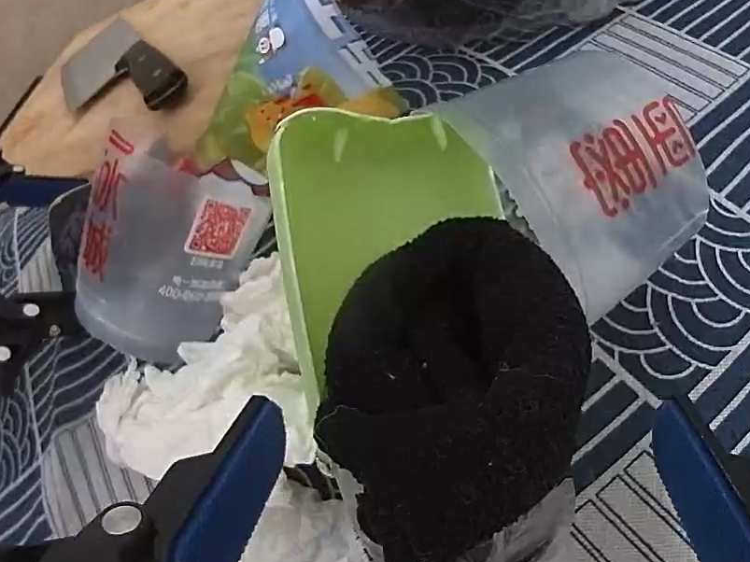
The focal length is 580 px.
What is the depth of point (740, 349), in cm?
15.9
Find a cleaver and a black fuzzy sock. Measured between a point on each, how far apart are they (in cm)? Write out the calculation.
Cleaver: at (117, 52), depth ≈ 38.7 cm
Black fuzzy sock: at (459, 351), depth ≈ 10.8 cm
Difference in the image plane ≈ 33.2 cm
Depth difference = 38.7 − 10.8 = 27.9 cm
Straight-line distance = √(difference in the image plane² + depth difference²) = √(33.2² + 27.9²) = 43.4 cm
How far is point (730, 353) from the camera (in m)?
0.160
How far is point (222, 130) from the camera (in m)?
0.218
